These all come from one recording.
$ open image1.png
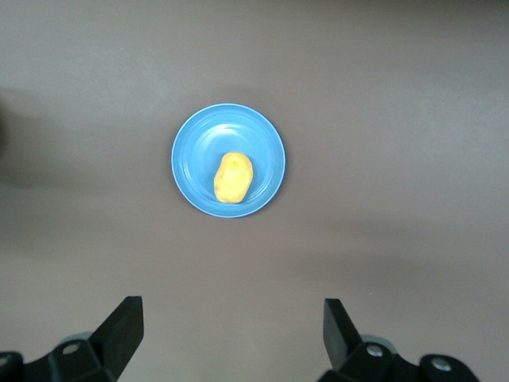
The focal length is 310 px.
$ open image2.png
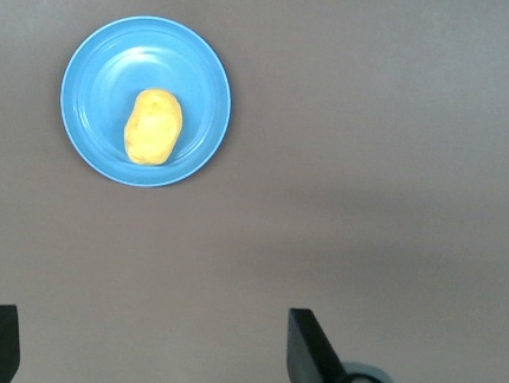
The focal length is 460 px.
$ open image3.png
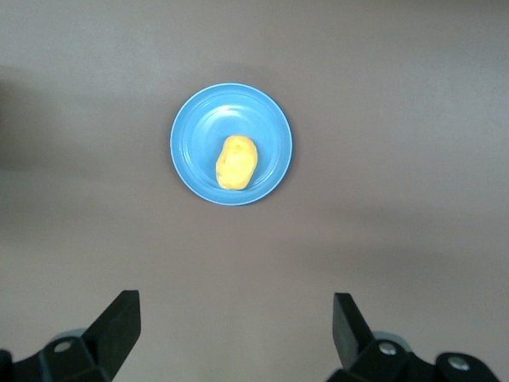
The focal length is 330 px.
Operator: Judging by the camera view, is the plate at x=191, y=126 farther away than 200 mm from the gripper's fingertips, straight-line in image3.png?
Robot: Yes.
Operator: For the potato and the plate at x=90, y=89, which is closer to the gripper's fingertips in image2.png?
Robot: potato
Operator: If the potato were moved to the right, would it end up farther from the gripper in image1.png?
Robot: No.
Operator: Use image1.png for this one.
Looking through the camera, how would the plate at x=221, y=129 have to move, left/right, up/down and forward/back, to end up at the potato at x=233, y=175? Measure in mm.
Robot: right: 24, down: 82 and back: 26
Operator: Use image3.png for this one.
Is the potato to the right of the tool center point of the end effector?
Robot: No.
